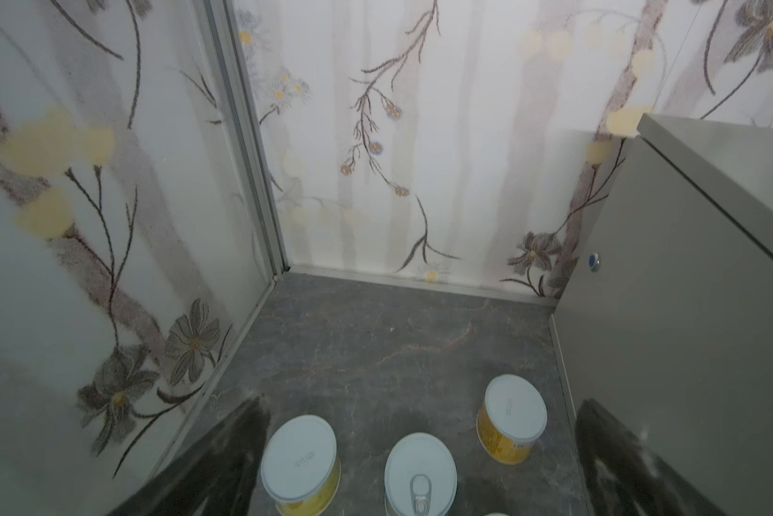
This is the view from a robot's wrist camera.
Should the jaws be shifted right to match up with the can at <511, 418>?
Yes
In the gripper's own coordinates, how far up or down is the can at <511, 418> from its approach axis? Report lengths in m. Digits only. Positive means down.
0.270
0.14 meters forward along the gripper axis — would that still leave it short of the can at <511, 418>?
Yes
